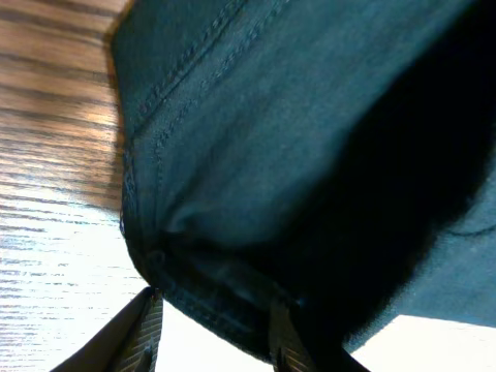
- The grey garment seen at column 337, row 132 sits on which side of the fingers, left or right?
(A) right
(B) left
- A
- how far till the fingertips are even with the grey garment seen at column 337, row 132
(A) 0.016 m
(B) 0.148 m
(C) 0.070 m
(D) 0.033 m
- D
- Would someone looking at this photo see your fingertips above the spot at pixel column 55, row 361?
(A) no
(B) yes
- B
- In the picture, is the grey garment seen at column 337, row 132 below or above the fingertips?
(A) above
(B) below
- A
